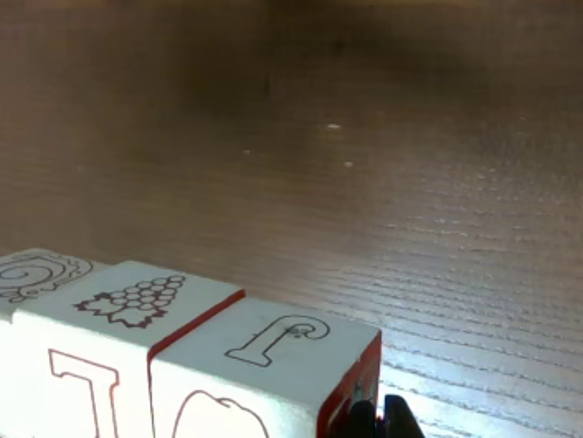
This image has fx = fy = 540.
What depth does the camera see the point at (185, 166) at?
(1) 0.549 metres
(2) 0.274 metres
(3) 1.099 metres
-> (2) 0.274 metres
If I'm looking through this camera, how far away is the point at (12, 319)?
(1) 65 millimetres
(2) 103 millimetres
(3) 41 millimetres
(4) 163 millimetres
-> (2) 103 millimetres
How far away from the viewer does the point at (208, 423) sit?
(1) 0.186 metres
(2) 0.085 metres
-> (2) 0.085 metres
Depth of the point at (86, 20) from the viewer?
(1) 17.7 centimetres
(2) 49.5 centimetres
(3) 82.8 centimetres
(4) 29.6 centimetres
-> (4) 29.6 centimetres
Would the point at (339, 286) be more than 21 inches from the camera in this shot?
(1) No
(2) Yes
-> (1) No
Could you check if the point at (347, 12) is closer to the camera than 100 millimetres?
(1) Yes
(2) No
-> (2) No
